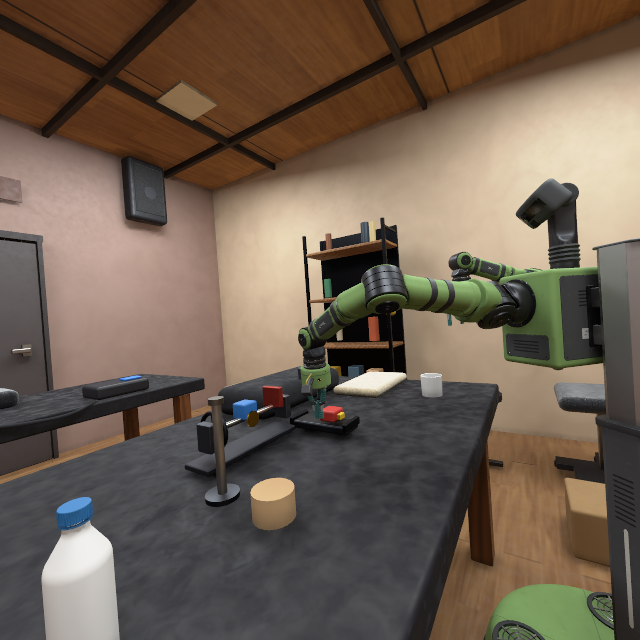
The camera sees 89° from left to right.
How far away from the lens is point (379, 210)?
3.408 meters

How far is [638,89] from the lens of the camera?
7.604 feet

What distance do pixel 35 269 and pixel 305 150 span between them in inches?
118.64

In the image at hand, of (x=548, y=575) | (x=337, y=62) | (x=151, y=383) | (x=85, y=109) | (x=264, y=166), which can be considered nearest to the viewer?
(x=548, y=575)

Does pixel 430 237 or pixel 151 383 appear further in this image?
pixel 430 237

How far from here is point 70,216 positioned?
10.723ft

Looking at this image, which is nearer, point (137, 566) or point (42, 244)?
point (137, 566)

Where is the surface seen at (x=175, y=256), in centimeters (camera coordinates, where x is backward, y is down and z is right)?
(-422.7, -83.0, -188.8)

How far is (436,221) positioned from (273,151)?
2094 millimetres

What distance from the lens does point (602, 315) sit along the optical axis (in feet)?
2.266

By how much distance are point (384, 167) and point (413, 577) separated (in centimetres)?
354.3

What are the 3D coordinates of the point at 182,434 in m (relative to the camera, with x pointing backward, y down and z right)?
(-1.073, 0.380, -0.456)

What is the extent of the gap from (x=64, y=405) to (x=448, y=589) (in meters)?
1.953

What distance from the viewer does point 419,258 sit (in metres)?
3.208

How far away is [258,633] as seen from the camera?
1.222ft

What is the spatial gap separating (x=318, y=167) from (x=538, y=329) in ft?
11.694

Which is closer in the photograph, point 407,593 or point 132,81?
point 407,593

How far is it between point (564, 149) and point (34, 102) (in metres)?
4.392

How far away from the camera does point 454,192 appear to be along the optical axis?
9.864 ft

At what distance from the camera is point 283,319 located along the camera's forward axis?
164.46 inches

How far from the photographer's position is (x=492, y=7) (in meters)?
2.115

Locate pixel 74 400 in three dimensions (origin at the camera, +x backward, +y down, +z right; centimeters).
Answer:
(-173.7, 43.2, -131.8)

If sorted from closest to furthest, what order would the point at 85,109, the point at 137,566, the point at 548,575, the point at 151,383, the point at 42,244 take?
the point at 137,566, the point at 548,575, the point at 151,383, the point at 85,109, the point at 42,244
